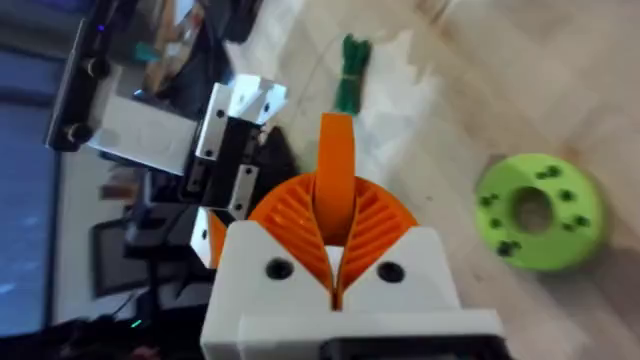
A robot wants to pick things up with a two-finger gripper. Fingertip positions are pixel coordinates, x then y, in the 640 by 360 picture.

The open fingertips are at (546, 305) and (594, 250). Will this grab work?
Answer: No

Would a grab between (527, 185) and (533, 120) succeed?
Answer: No

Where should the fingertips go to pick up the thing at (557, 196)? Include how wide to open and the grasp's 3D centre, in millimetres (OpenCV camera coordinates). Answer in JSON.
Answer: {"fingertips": [[538, 210], [545, 143]], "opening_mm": 53, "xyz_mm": [170, 1, 285]}

